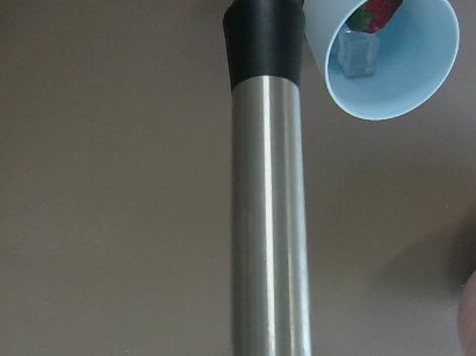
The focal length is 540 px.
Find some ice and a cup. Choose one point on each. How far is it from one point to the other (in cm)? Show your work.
Ice: pixel (357, 53), depth ≈ 33.6 cm
Cup: pixel (422, 34), depth ≈ 32.0 cm
Gap across the image ≈ 3.6 cm
Depth gap = 33.6 - 32.0 = 1.6 cm
Total distance = sqrt(gap across the image^2 + depth gap^2) = sqrt(3.6^2 + 1.6^2) = 3.9 cm
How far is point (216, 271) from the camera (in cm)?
48.5
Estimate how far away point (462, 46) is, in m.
0.39
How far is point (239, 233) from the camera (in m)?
0.15
